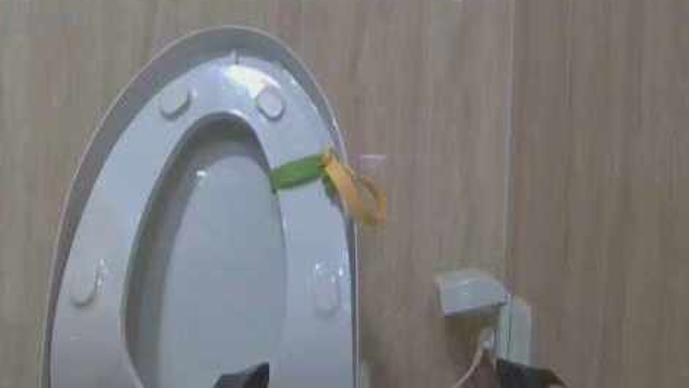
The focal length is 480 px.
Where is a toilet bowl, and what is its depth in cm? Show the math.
Position in the image: (195, 274)
Endpoints: (49, 293), (355, 275)
Size in pixels = √((355 − 49)² + (293 − 275)²) = 307 px
Physical size ≈ 38.5 cm
Distance = focal length × physical size ÷ size in pixels = 480 × 38.5 ÷ 307 = 60.2 cm
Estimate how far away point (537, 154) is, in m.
0.784
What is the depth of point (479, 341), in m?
0.878
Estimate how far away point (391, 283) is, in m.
0.897
